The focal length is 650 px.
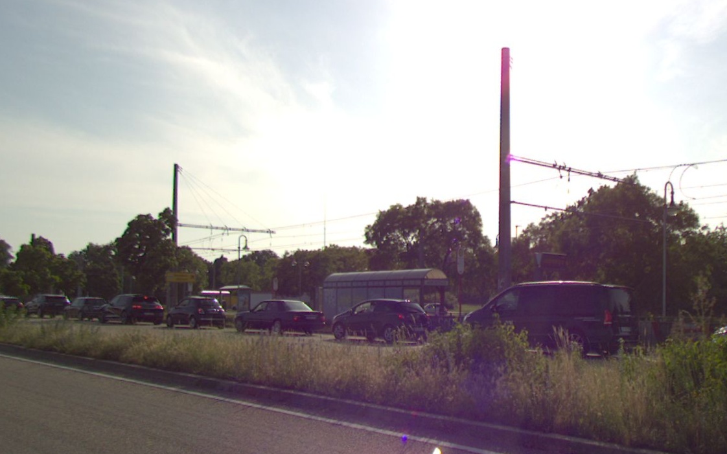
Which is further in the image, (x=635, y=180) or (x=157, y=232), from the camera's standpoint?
(x=157, y=232)

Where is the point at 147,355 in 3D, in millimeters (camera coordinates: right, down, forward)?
(-3811, 2242, 11919)

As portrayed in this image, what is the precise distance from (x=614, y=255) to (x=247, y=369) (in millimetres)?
30289

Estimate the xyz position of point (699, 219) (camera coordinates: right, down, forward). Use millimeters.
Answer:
(18891, -462, 34664)

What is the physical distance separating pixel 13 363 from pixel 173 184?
129 ft

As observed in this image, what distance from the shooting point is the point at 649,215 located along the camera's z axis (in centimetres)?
3513

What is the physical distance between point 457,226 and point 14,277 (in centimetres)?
5343

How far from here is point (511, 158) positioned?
84.4ft

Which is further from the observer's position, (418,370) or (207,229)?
(207,229)

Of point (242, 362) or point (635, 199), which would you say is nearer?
point (242, 362)

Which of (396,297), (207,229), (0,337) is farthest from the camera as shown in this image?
(207,229)

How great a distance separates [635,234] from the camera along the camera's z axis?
115 ft

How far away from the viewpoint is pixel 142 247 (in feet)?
144

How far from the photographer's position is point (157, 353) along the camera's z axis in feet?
38.5

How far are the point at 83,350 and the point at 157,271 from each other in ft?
107

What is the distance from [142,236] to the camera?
44610 mm

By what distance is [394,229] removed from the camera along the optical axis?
5562 cm

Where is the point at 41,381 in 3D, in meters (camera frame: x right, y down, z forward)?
(-5.42, 2.57, 11.52)

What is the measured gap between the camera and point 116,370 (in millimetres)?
12024

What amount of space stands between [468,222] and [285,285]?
32461 millimetres

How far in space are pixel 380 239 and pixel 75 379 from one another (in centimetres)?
3951

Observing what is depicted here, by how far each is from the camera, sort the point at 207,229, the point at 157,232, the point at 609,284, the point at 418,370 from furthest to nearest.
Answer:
1. the point at 207,229
2. the point at 157,232
3. the point at 609,284
4. the point at 418,370

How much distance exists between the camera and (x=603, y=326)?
15192 mm
